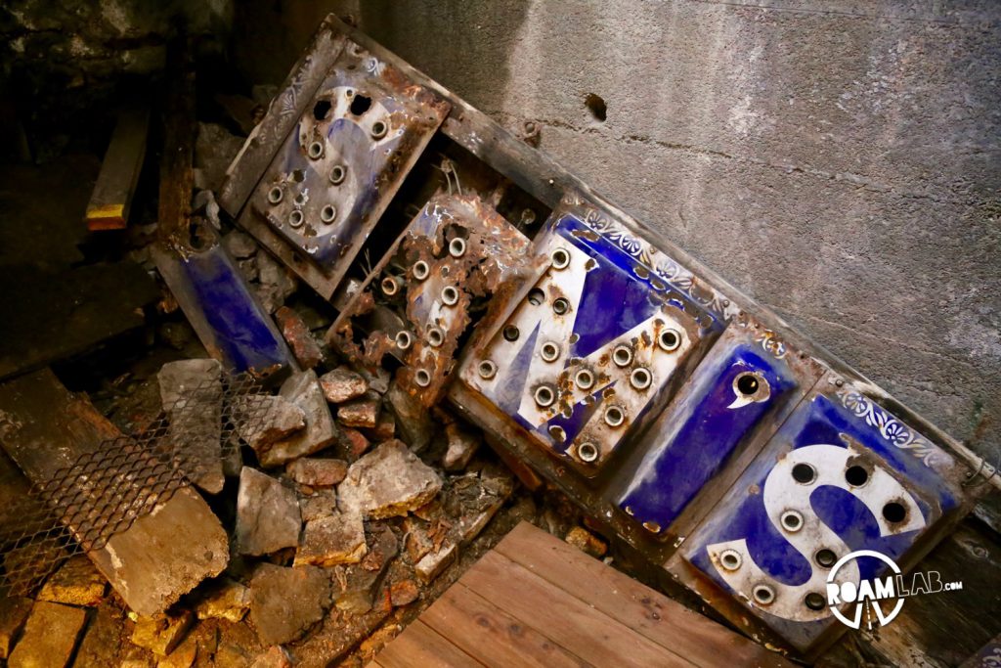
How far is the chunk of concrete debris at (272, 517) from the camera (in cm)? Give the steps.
Endpoints: (253, 468), (253, 556)
True span ~ 32.1 cm
Span in the image = 556 - 468 = 88 px
Focal length ~ 700 px
Depth = focal length * true span / span in the image = 700 * 32.1 / 88 = 255.3 cm
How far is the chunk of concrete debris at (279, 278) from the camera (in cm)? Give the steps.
Endpoints: (271, 256), (271, 313)
True span ~ 26.3 cm
Span in the image = 313 - 256 = 57 px
Depth = focal length * true span / span in the image = 700 * 26.3 / 57 = 323.0 cm
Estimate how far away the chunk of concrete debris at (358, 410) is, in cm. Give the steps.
Endpoints: (337, 410), (380, 410)
True span ~ 17.8 cm
Span in the image = 380 - 337 = 43 px
Depth = focal length * true span / span in the image = 700 * 17.8 / 43 = 289.8 cm
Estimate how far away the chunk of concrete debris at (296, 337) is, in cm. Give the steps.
Endpoints: (280, 307), (317, 367)
True span ~ 30.4 cm
Span in the image = sqrt((317 - 280)**2 + (367 - 307)**2) = 70 px
Depth = focal length * true span / span in the image = 700 * 30.4 / 70 = 304.0 cm
